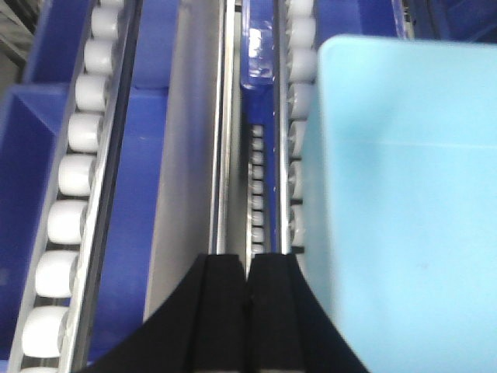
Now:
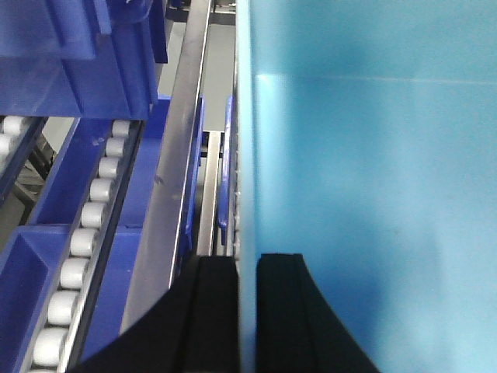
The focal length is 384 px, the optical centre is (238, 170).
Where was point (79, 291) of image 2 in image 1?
[94, 154]
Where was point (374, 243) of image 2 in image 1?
out of view
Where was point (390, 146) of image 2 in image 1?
out of view
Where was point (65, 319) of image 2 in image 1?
[81, 189]
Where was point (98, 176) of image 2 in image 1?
[97, 5]
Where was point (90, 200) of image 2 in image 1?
[91, 38]
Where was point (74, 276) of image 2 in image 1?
[85, 135]
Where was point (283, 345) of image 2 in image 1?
on the gripper
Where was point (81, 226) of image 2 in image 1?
[85, 72]
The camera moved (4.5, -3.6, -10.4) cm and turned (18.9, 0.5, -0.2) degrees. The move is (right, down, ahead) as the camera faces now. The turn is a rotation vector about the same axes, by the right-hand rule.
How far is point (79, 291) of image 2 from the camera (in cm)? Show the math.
In image 1: (94, 154)
Lens distortion: small
With the camera's turn undone = (94, 154) rotated by (-18.9, -0.5, 0.2) degrees = (84, 283)
Parallax in y = 283 - 291 = -8 px, too small to triangulate
Depth ~ 38.9 cm
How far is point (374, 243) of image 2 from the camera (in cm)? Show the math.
In image 1: out of view, so can't triangulate
Depth ~ 21.1 cm
